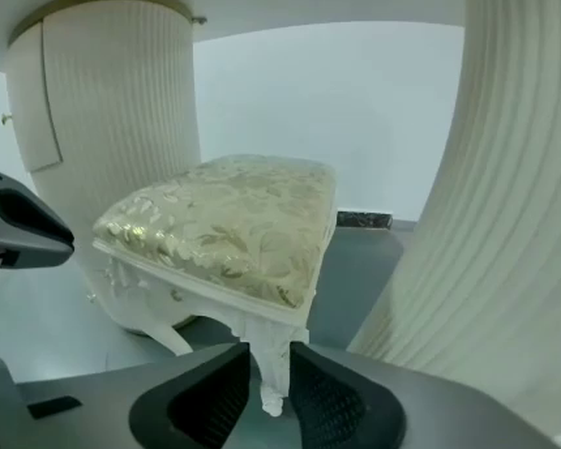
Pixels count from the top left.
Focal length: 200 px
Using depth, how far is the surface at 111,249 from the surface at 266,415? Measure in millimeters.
Approx. 427 millimeters.
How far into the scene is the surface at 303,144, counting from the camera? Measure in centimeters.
Approx. 87.1 centimeters.
